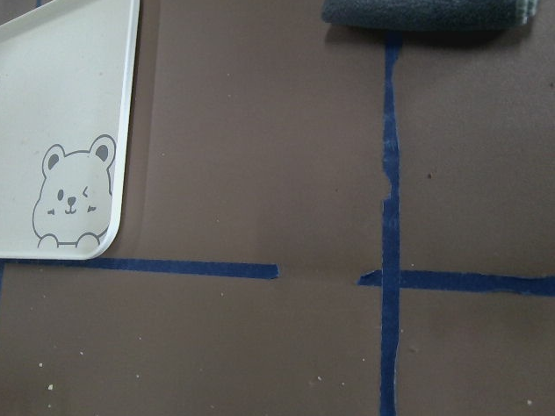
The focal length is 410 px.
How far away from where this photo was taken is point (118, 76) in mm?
370

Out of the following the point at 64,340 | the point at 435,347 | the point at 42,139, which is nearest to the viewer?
the point at 435,347

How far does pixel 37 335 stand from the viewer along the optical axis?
37.2 centimetres

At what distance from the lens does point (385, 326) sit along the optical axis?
22.8 cm

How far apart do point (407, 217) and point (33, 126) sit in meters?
0.392

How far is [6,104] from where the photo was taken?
0.458m

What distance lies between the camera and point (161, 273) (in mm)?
312

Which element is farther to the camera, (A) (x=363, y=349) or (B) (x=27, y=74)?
(B) (x=27, y=74)

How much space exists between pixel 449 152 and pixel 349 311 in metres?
0.106

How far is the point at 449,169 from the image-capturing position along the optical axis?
0.224m

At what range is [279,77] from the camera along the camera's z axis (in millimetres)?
287

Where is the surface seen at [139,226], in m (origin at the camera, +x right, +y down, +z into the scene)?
(-0.113, 0.015, 0.331)

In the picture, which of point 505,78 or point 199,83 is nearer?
point 505,78

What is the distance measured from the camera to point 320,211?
257mm

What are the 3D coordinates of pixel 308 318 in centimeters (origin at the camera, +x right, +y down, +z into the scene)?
(1.9, 6.8, 25.0)

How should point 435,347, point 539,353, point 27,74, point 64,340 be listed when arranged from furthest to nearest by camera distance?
point 27,74 > point 64,340 > point 435,347 > point 539,353

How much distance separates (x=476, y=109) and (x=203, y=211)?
19.1 cm

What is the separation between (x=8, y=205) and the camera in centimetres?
42.3

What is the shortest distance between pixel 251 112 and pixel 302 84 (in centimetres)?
4.3

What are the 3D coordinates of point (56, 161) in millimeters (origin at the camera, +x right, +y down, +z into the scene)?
(-215, -46, 395)

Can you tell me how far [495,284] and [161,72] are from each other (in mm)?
296

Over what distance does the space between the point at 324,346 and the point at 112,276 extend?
0.191 meters
